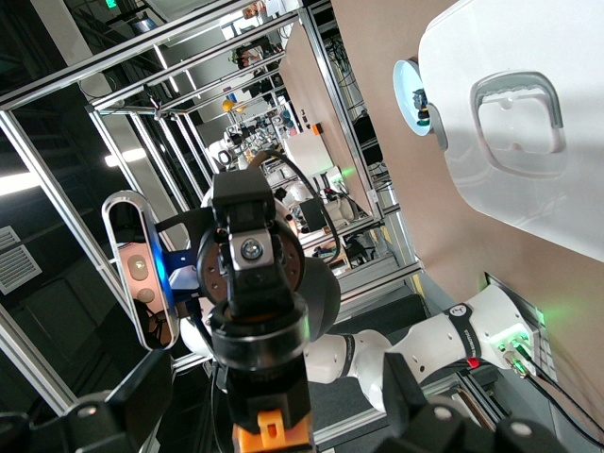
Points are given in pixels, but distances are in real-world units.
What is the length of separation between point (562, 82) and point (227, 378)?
0.973 feet

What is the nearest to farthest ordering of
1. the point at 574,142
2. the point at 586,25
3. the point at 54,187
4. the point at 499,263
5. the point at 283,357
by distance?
the point at 283,357, the point at 586,25, the point at 574,142, the point at 499,263, the point at 54,187

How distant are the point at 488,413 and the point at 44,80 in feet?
6.891

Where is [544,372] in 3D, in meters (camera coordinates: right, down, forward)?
(0.537, 0.324, 0.811)

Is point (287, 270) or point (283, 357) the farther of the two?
point (287, 270)

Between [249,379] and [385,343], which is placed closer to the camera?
[249,379]

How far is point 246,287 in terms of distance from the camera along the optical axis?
0.634 feet

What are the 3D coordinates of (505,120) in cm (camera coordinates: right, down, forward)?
(18.6, -10.0, 33.6)

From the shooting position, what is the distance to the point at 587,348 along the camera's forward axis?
2.066 feet

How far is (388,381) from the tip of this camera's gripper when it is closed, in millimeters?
50

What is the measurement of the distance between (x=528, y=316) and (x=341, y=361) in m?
0.422

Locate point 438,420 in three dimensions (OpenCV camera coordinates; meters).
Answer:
(0.037, 0.054, 0.101)

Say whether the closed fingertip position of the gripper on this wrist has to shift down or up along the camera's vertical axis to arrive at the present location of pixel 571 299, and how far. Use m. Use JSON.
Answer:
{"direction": "down", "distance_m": 0.062}

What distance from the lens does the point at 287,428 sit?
0.191 m

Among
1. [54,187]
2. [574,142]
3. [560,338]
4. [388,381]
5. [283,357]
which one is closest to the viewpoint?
[388,381]

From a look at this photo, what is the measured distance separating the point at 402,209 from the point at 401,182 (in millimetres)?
164

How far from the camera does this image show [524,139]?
1.051ft

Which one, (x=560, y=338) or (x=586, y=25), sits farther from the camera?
(x=560, y=338)

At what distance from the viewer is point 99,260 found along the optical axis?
4.504 ft

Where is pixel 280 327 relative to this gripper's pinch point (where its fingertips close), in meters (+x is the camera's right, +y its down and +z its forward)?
(-0.001, -0.009, 0.022)

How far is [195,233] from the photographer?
0.933 feet

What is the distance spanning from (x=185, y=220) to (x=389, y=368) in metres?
0.205

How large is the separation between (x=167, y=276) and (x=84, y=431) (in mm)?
185

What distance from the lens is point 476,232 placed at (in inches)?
34.51

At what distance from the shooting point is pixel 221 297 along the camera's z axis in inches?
10.52

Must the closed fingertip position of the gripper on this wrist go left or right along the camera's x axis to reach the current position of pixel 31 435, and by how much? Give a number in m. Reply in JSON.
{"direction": "left", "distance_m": 0.065}

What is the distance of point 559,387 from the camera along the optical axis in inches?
30.63
